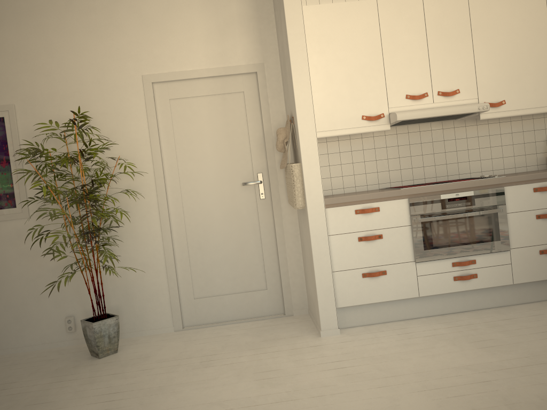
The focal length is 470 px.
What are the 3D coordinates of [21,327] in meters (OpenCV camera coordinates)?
(-1.96, 0.98, 3.68)

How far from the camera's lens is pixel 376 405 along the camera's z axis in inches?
86.0

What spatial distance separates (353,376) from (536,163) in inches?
101

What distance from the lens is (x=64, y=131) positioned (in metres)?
3.29

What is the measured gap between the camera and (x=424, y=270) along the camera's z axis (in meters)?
3.31

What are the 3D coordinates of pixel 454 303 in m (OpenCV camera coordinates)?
(1.30, 0.73, 3.38)

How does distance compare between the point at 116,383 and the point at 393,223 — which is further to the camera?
the point at 393,223

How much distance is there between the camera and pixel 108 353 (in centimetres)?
334

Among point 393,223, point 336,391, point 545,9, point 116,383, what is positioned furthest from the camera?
point 545,9

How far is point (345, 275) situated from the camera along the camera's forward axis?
3271mm

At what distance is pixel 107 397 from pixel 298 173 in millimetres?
1784

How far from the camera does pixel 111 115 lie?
3681 mm

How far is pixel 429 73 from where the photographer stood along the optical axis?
3500 mm

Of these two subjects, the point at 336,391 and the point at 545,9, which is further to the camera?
the point at 545,9

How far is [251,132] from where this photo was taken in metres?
3.79

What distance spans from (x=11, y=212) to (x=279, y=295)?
2180 millimetres

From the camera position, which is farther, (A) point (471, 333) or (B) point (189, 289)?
(B) point (189, 289)

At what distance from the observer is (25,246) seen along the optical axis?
3666 mm

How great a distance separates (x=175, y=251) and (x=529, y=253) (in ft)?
8.62

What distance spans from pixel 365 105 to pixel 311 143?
23.7 inches

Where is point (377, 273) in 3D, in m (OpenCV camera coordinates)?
(0.72, 0.49, 3.27)

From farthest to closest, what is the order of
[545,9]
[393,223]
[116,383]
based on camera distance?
1. [545,9]
2. [393,223]
3. [116,383]

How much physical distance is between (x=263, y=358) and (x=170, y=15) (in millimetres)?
2644
